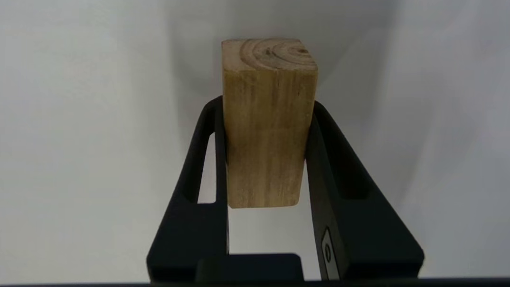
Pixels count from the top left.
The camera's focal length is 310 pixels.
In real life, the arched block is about 64 mm long.
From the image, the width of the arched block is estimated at 28 mm.
